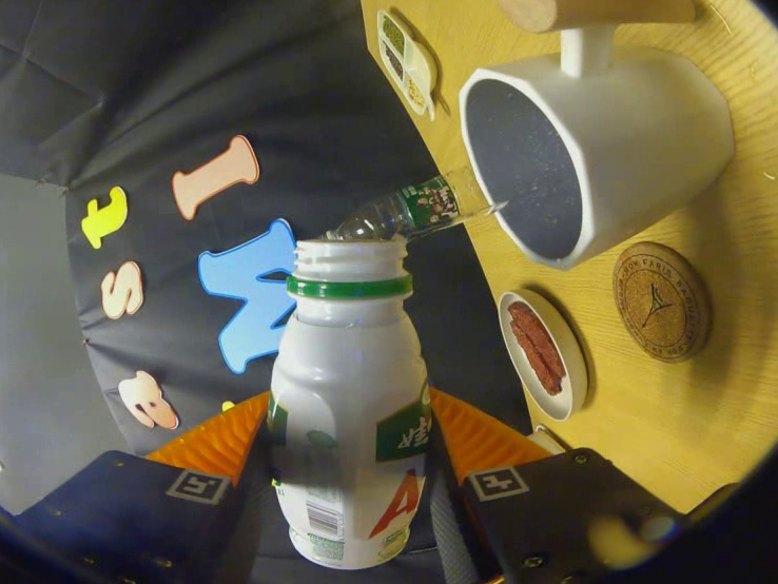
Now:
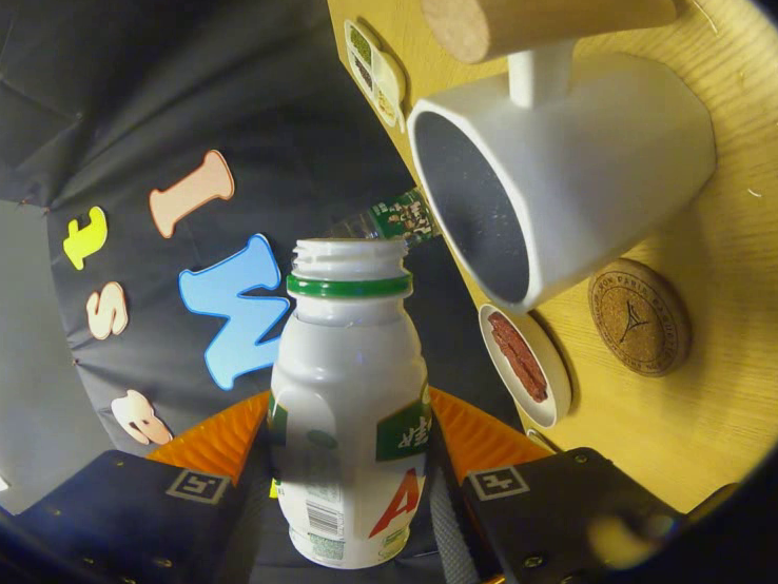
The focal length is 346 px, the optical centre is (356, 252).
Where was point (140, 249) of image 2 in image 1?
[160, 230]
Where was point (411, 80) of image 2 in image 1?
[443, 70]
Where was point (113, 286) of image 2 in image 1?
[130, 265]
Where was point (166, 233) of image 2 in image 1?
[187, 215]
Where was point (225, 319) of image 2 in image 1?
[242, 302]
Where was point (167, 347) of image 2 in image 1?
[181, 328]
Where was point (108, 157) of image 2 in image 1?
[131, 139]
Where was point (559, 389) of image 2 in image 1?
[576, 380]
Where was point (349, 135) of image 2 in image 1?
[375, 124]
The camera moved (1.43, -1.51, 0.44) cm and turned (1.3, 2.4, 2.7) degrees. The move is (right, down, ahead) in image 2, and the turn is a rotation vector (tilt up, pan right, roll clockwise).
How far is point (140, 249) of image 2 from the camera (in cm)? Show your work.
Match in image 1: (160, 230)
Lens distortion: too large to triangulate
Depth ≈ 81.1 cm
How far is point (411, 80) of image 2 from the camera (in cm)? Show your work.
Match in image 1: (443, 70)
Lens distortion: too large to triangulate
Depth ≈ 37.4 cm
